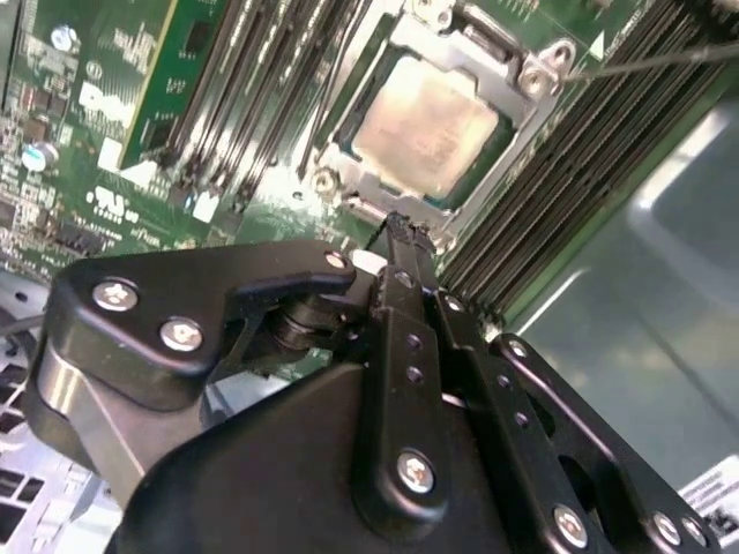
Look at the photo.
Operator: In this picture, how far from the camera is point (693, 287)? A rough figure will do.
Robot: 15 cm
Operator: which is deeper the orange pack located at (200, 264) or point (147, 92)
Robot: I don't see an orange pack.
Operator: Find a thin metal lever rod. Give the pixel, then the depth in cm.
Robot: (647, 64), 16 cm
